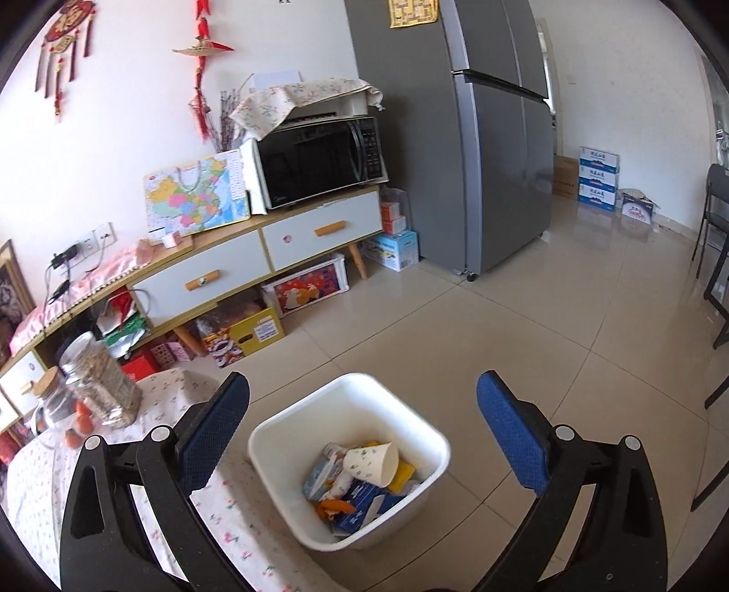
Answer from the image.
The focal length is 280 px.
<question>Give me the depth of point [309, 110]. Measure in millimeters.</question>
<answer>~812 millimeters</answer>
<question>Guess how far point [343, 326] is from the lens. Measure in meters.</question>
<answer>~0.994 meters</answer>
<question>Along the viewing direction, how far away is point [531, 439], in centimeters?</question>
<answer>~6.3 centimeters</answer>
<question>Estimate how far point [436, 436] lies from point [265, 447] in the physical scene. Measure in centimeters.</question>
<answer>~25.4 centimeters</answer>
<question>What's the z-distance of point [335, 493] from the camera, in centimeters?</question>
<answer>~41.7 centimeters</answer>
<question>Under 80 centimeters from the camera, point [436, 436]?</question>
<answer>yes</answer>
